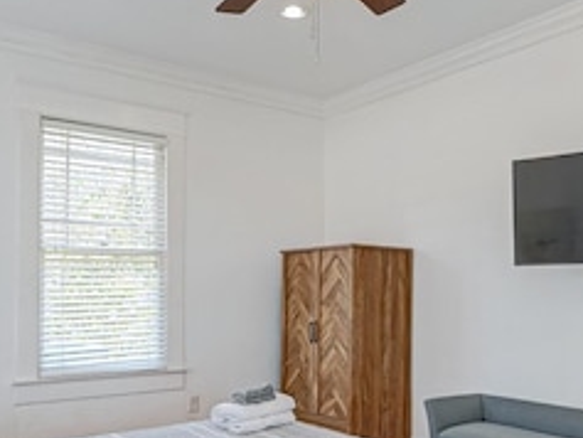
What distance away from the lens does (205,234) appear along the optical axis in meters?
4.63

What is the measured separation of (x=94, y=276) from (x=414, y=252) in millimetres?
2138

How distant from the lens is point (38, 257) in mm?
3938

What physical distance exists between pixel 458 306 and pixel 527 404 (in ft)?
2.63

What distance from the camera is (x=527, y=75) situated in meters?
3.90

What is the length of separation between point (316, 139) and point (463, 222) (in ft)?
5.22

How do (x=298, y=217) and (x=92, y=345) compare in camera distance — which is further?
(x=298, y=217)

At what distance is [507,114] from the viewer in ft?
13.1

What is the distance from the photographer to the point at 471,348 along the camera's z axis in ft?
13.3

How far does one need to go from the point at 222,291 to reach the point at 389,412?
1441mm

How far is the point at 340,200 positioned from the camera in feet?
16.9

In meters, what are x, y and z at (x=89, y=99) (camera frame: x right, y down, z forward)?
(-1.26, -0.73, 4.22)

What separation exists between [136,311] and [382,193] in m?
1.94

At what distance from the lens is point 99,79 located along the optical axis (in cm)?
428

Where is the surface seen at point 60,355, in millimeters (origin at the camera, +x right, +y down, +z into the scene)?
(-1415, 856, 3989)

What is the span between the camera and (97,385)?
4.06m

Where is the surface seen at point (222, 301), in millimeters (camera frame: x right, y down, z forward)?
(-487, 612, 4664)

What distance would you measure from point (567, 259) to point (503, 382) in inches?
35.7

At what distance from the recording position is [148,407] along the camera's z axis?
13.9 feet
